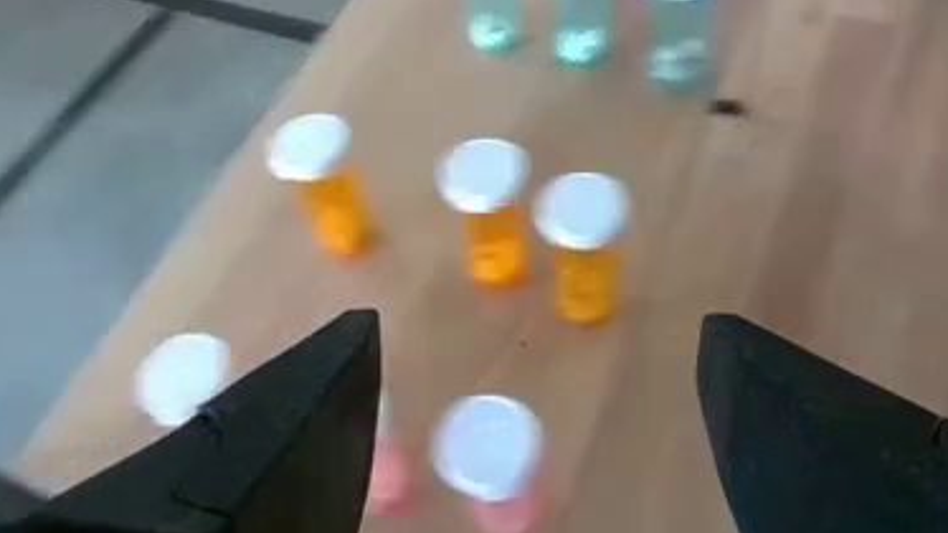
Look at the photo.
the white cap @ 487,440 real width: 29 millimetres
